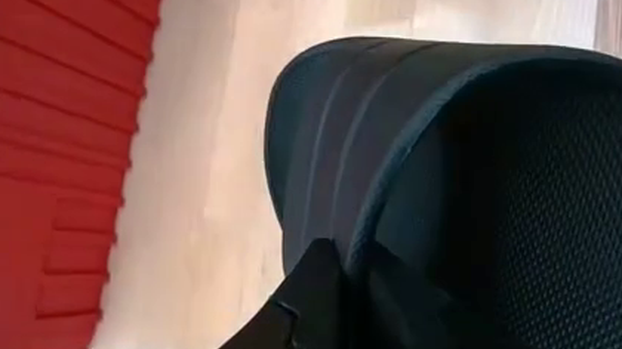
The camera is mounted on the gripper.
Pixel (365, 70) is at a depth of 13.7 cm.
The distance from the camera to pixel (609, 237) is 12.9 cm.
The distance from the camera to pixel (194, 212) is 34.8 cm.
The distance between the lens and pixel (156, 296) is 35.1 cm.
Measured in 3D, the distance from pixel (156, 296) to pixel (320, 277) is 30.2 cm.
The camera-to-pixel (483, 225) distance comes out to 14.7 cm.
